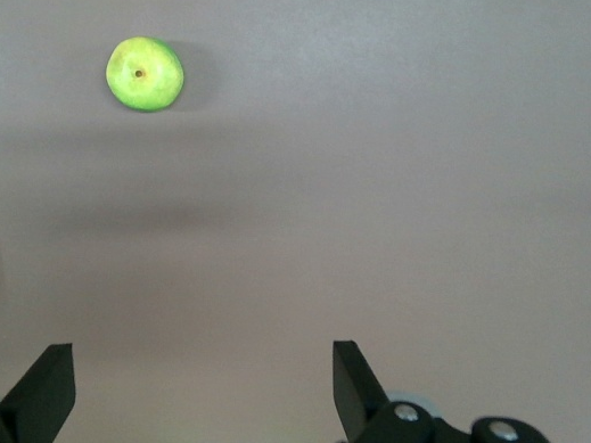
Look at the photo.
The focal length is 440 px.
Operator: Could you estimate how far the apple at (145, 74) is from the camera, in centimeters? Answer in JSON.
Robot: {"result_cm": 45.8}
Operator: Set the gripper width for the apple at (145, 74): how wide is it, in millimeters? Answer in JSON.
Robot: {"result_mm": 80}
